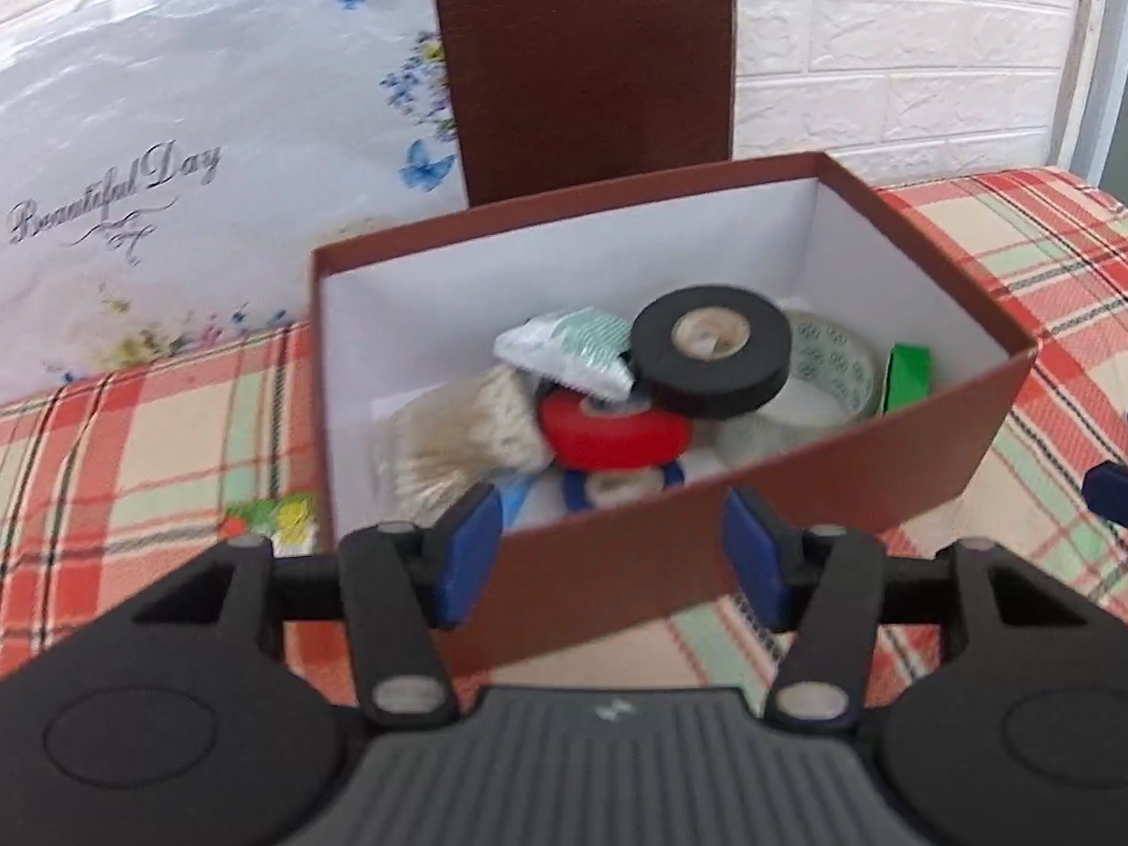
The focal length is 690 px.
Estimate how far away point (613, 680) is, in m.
0.251
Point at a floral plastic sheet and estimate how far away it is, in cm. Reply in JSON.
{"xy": [121, 187], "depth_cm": 34.9}
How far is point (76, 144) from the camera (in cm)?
31.9
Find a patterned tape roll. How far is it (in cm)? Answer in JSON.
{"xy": [832, 360], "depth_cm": 34.5}
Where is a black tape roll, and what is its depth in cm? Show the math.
Position in the image: (710, 348)
Edges: (631, 352), (790, 352)
Apparent span = 790 − 631 = 159 px
Real span ≈ 7.2 cm
Distance from the camera = focal length × real span / apparent span = 690 × 7.2 / 159 = 31.2 cm
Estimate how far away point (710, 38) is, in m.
0.447
